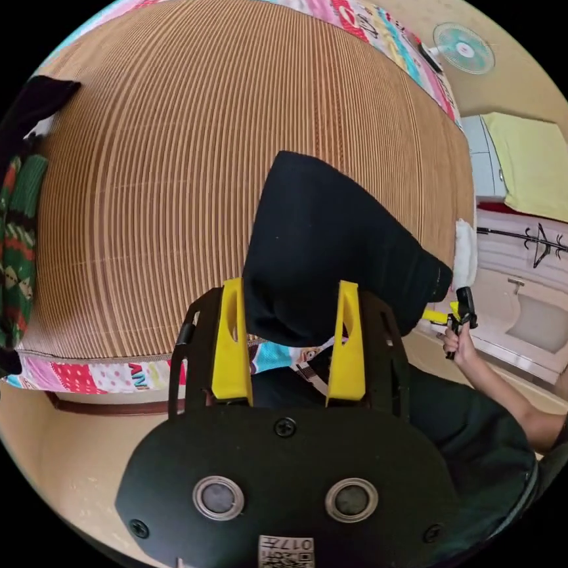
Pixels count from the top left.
1. Depth to pixel (205, 229), please. Use centimeters. Tell me briefly.
Somewhere near 21.5 centimeters.
2. What's the depth of the bed at (173, 159) in this frame (centimeters)? Tell me briefly.
It's roughly 17.6 centimeters from the lens.
3. I'd like the distance from the camera to pixel (133, 236). Use centimeters. Tell me briefly.
About 18.0 centimeters from the camera.
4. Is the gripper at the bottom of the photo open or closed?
The gripper is open, with its two jaws apart.
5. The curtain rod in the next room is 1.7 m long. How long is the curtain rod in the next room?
The curtain rod is 1.7 m long.
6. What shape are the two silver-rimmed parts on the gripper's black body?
They are round.
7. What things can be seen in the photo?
Striped mat, black folded cloth, patterned green knit clothing, fan, yellow cloth, hooks, a person's arm, gripper
